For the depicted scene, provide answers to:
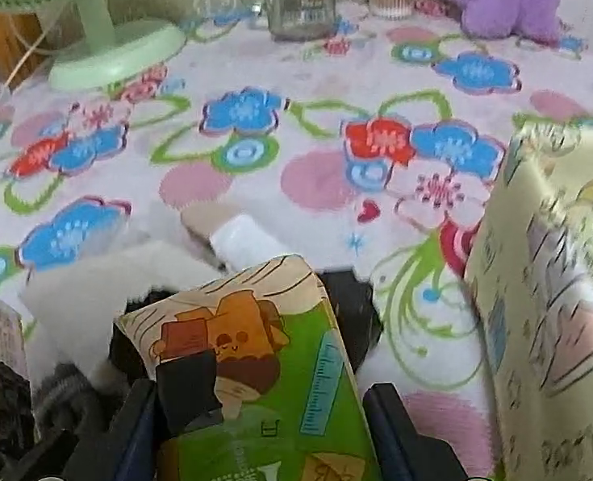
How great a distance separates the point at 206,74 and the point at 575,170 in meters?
0.379

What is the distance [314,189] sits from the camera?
31.4 cm

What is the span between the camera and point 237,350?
0.365 feet

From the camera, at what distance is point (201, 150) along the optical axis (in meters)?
0.364

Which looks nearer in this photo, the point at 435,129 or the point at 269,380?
the point at 269,380

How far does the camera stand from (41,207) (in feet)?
1.109

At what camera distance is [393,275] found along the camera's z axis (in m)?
0.256

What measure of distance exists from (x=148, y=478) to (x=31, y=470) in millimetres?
37

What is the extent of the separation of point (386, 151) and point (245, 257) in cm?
14.0

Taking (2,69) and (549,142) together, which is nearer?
(549,142)

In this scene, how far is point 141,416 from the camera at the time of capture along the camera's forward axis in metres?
0.096

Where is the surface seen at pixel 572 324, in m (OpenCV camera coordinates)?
(0.074, 0.021, 0.117)

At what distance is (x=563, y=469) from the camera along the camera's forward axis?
111 mm

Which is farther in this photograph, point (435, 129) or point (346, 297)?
point (435, 129)

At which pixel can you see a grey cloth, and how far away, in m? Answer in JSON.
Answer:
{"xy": [71, 403], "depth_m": 0.174}

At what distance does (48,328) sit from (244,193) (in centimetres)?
16.2

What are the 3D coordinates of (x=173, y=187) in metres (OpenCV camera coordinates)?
(-0.084, -0.037, 0.333)

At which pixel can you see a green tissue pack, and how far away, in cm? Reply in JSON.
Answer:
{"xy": [259, 425], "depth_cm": 10.1}

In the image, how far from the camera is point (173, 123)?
1.314 ft
